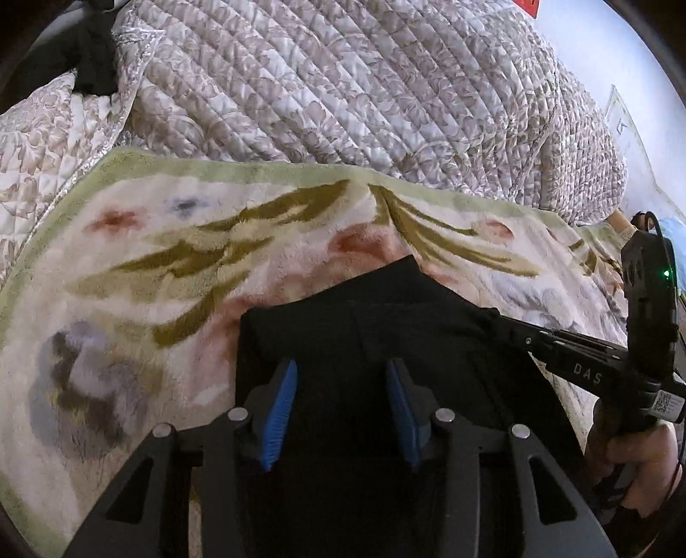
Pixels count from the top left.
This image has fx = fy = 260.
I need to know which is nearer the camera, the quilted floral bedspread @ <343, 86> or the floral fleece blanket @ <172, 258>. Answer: The floral fleece blanket
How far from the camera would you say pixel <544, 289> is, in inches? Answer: 10.5 in
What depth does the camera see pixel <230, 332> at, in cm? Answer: 15.4 cm
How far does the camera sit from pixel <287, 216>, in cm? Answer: 24.3 cm
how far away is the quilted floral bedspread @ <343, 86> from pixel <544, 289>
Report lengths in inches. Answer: 15.9 in
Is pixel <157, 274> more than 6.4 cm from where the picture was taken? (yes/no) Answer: Yes
